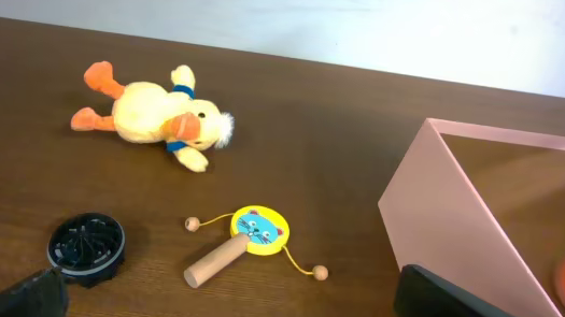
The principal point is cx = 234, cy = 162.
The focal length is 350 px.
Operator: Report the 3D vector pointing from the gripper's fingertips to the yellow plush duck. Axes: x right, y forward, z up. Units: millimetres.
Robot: -72, 242, 77
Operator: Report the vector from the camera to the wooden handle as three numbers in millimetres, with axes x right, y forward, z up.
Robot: -17, 251, -74
